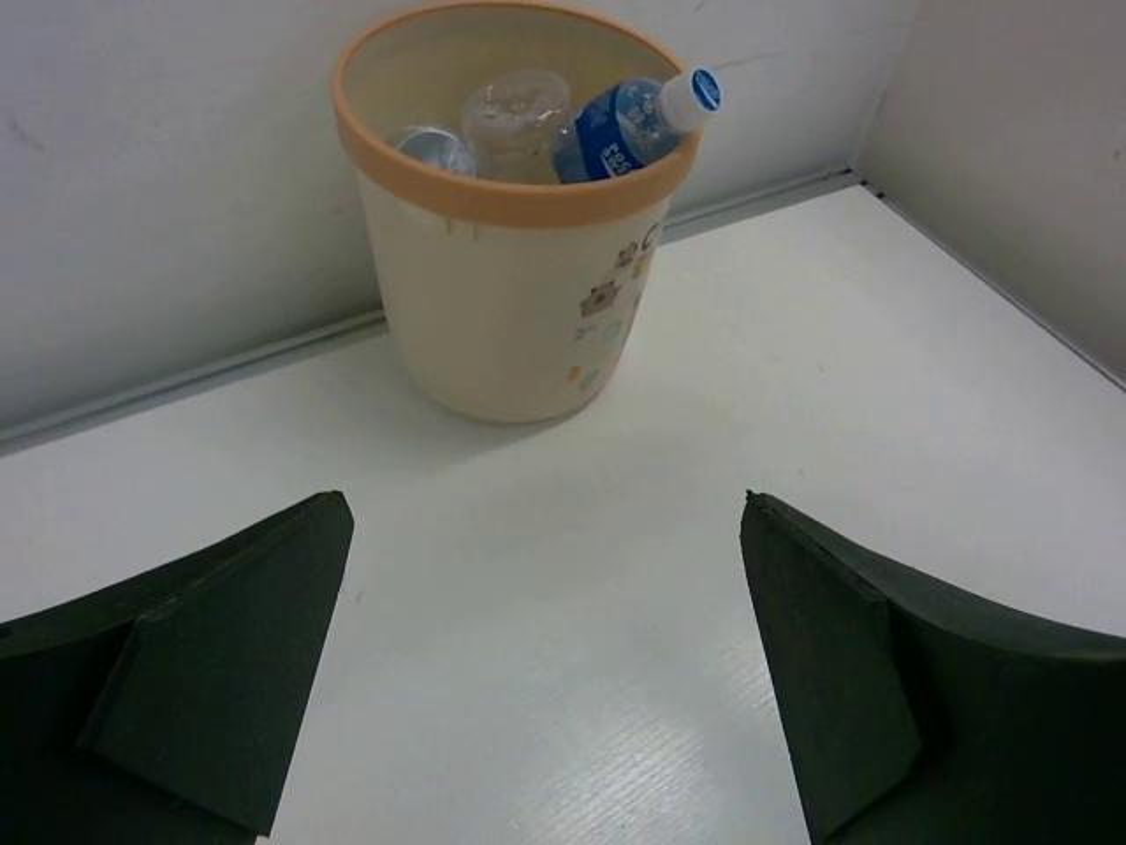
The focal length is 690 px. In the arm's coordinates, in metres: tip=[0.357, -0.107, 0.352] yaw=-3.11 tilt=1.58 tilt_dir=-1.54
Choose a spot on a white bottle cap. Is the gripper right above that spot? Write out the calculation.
White bottle cap: pixel (690, 97)
Going straight down, the gripper lands at: (517, 830)
Gap right in the image ≈ 0.083 m
Gap up in the image ≈ 0.314 m
Image right, in the arm's axes = (cos(yaw), sin(yaw)) = (cos(-3.11), sin(-3.11)) = (-1.000, -0.032)
Image up, in the arm's axes = (-sin(yaw), cos(yaw)) = (0.032, -1.000)
Move = gap right × image right + gap up × image up = 0.083 × (-1.000, -0.032) + 0.314 × (0.032, -1.000) = (-0.073, -0.317) m
New position = tip + move = (0.357, -0.107) + (-0.073, -0.317) = (0.284, -0.424) m
Distance to move = √((-0.073)² + (-0.317)²) = 0.325 m
Lined up (within 0.02 m)? 0.325 ≥ 0.02, so no
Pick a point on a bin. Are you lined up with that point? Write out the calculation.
Bin: pixel (511, 282)
Going straight down, the gripper lands at: (517, 830)
Gap right in the image ≈ -0.017 m
Gap up in the image ≈ 0.274 m
Image right, in the arm's axes = (cos(yaw), sin(yaw)) = (cos(-3.11), sin(-3.11)) = (-1.000, -0.032)
Image up, in the arm's axes = (-sin(yaw), cos(yaw)) = (0.032, -1.000)
Move = gap right × image right + gap up × image up = -0.017 × (-1.000, -0.032) + 0.274 × (0.032, -1.000) = (0.026, -0.273) m
New position = tip + move = (0.357, -0.107) + (0.026, -0.273) = (0.383, -0.380) m
Distance to move = √(0.026² + (-0.273)²) = 0.274 m
Lined up (within 0.02 m)? 0.274 ≥ 0.02, so no
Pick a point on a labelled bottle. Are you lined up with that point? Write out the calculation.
Labelled bottle: pixel (636, 122)
Going straight down, the gripper lands at: (517, 830)
Gap right in the image ≈ 0.055 m
Gap up in the image ≈ 0.325 m
Image right, in the arm's axes = (cos(yaw), sin(yaw)) = (cos(-3.11), sin(-3.11)) = (-1.000, -0.032)
Image up, in the arm's axes = (-sin(yaw), cos(yaw)) = (0.032, -1.000)
Move = gap right × image right + gap up × image up = 0.055 × (-1.000, -0.032) + 0.325 × (0.032, -1.000) = (-0.045, -0.327) m
New position = tip + move = (0.357, -0.107) + (-0.045, -0.327) = (0.312, -0.434) m
Distance to move = √((-0.045)² + (-0.327)²) = 0.330 m
Lined up (within 0.02 m)? 0.330 ≥ 0.02, so no
